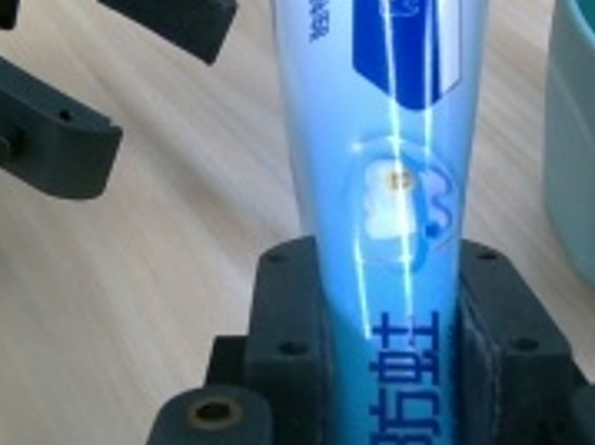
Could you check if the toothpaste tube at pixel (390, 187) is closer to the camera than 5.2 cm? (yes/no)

No

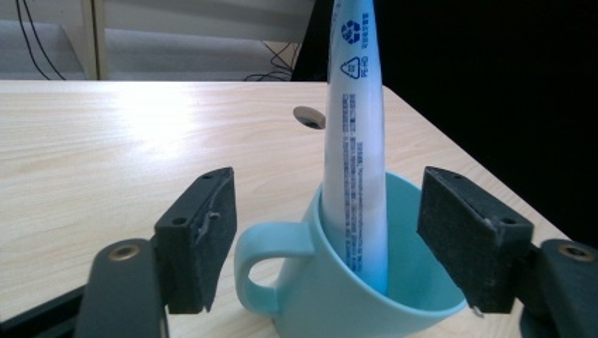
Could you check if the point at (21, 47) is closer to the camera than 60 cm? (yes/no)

No

